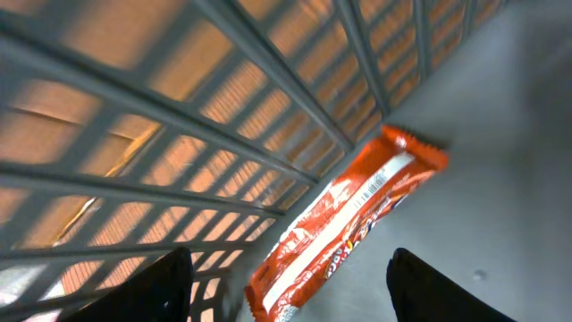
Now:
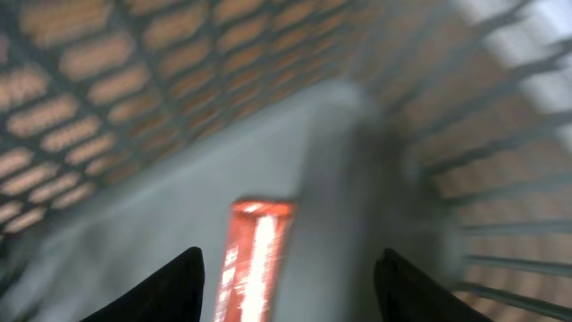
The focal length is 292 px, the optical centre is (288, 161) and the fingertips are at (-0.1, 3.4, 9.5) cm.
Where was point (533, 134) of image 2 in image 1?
out of view
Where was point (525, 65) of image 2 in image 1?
out of view
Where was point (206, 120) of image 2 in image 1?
[362, 118]
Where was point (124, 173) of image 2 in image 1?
[295, 197]
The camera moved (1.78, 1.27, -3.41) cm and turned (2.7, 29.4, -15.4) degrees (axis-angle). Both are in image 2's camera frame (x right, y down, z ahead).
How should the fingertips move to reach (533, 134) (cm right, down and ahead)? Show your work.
In image 1: out of view, so can't triangulate
Estimated depth ≈ 19.0 cm
Right of the camera ≈ 16.2 cm
Down from the camera ≈ -1.8 cm
From the fingertips = (right, down, depth) - fingertips = (16.2, -1.8, 19.0) - (-0.1, 3.4, 9.5) = (16.3, -5.2, 9.5) cm
Between the fingers? no
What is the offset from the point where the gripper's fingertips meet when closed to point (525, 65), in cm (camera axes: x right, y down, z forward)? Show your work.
In image 1: out of view, so can't triangulate
Estimated depth ≈ 17.6 cm
Right of the camera ≈ 14.5 cm
Down from the camera ≈ -5.9 cm
From the fingertips = (right, down, depth) - fingertips = (14.5, -5.9, 17.6) - (-0.1, 3.4, 9.5) = (14.6, -9.3, 8.1) cm
Between the fingers? no
